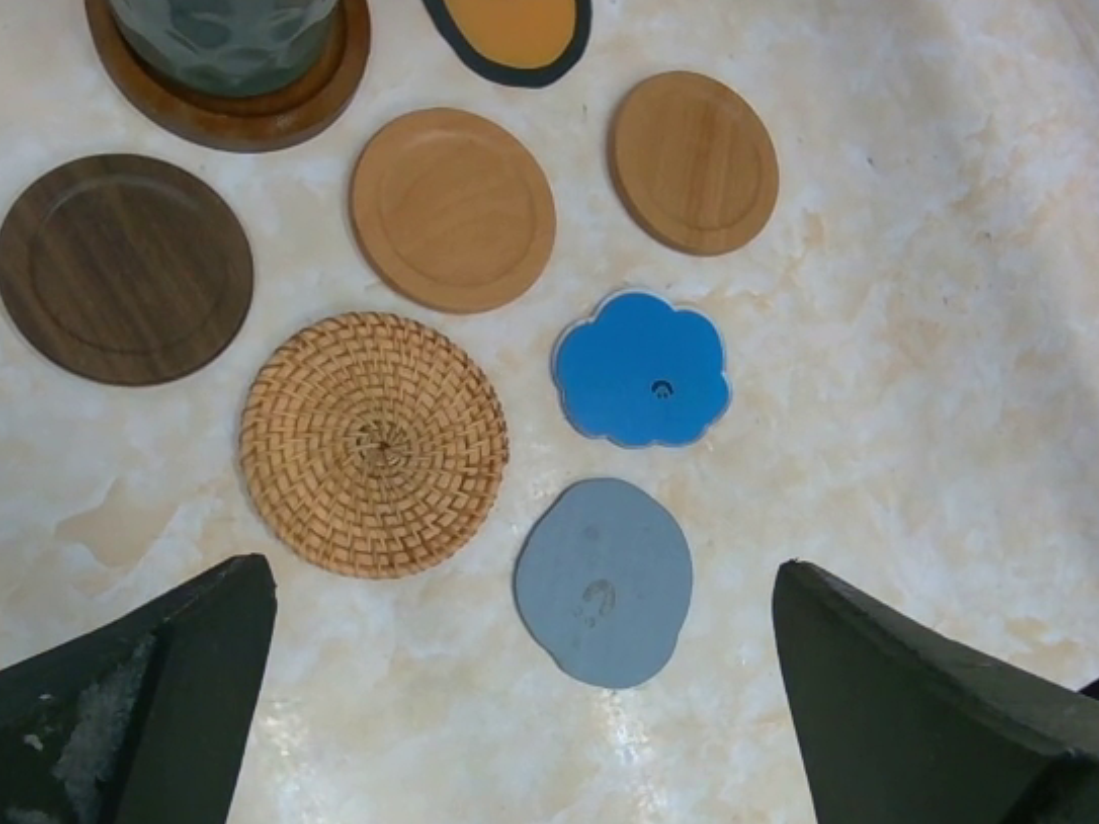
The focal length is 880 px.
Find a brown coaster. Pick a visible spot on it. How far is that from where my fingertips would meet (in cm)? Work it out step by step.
Where the fingertips would meet: pixel (516, 586), depth ≈ 14.9 cm
Brown coaster: pixel (124, 250), depth ≈ 32.8 cm
Forward = object depth - fingertip depth = 32.8 - 14.9 = 17.9 cm
Right of the fingertips ≈ -14.8 cm
Down from the fingertips ≈ -10.3 cm
Distance = √(forward² + right² + down²) = √(17.9² + (-14.8)² + (-10.3)²) = 25.4 cm
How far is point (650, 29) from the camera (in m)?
0.422
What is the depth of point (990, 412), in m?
0.465
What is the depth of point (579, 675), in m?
0.373
